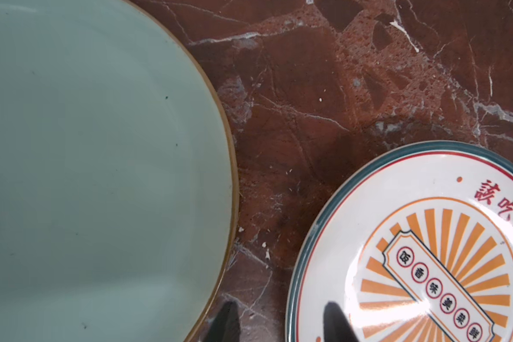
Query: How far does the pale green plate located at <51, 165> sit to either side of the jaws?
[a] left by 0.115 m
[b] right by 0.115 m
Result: a
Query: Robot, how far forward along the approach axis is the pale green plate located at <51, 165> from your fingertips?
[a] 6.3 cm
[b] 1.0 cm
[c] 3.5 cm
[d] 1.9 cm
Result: a
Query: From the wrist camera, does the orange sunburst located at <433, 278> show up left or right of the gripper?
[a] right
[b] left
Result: a
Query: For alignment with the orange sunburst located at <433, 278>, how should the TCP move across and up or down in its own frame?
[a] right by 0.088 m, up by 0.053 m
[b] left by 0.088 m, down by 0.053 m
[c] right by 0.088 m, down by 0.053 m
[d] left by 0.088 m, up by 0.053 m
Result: c
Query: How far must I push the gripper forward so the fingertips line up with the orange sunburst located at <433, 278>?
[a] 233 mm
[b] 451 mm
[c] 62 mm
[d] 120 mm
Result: c
